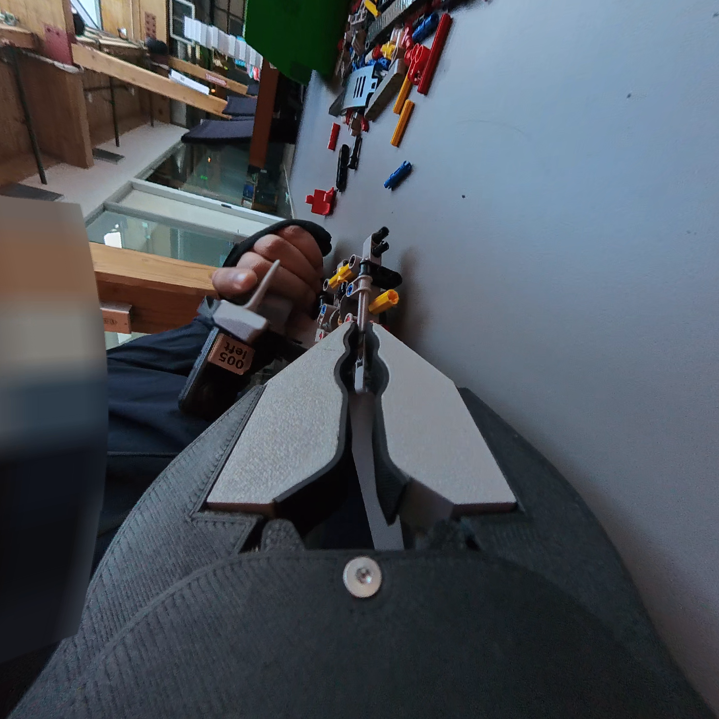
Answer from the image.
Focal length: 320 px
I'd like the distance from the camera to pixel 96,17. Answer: 14.4 ft
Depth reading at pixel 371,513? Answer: 0.6 ft
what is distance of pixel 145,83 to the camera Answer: 13.1 ft
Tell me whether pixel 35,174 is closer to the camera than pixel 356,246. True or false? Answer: false
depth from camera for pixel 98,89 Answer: 14.6 ft
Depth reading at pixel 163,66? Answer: 16.3 ft
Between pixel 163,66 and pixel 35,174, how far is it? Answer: 9.4 ft
